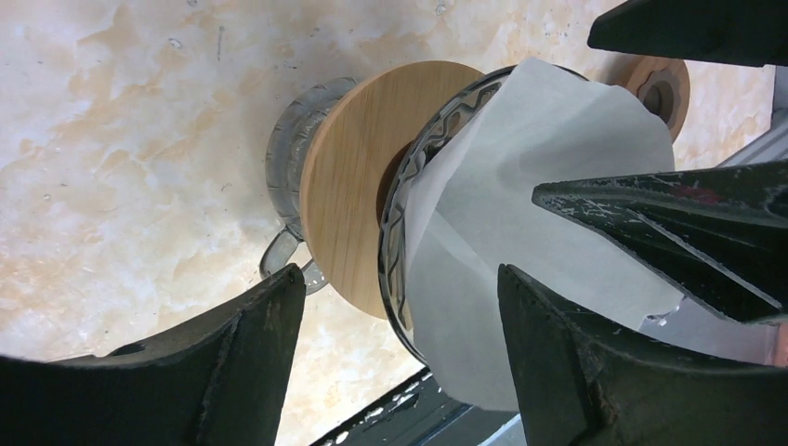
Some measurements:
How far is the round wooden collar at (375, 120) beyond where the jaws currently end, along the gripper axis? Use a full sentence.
Moving straight along its axis, the tool tip reaches the level of the round wooden collar at (375, 120) after 0.052m.
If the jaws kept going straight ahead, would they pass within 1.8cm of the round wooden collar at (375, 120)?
No.
